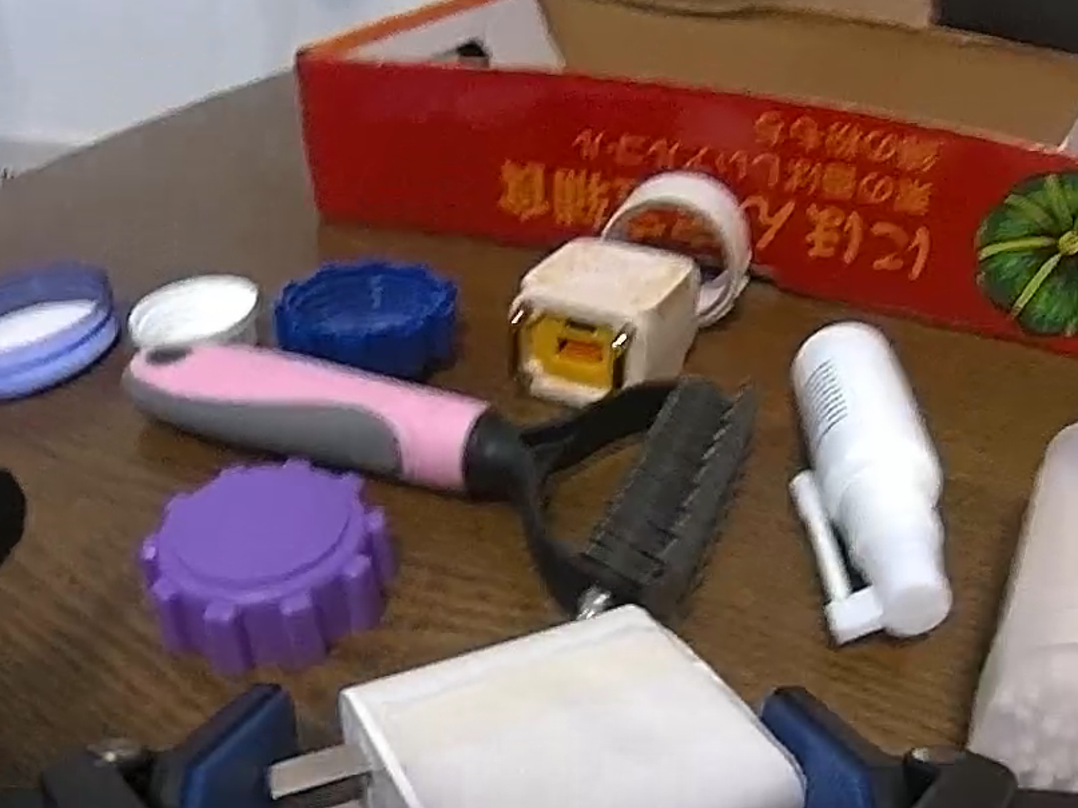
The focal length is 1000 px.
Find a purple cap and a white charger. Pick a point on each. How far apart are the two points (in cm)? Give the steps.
Purple cap: at (265, 562), depth ~ 19.4 cm
White charger: at (576, 807), depth ~ 11.3 cm
Offset in the image plane ~ 6.2 cm
Depth offset = 19.4 - 11.3 = 8.1 cm
Straight-line distance = sqrt(offset in the image plane**2 + depth offset**2) = sqrt(6.2**2 + 8.1**2) = 10.2 cm
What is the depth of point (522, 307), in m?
0.27
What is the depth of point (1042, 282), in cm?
29.2
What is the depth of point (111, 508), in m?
0.24
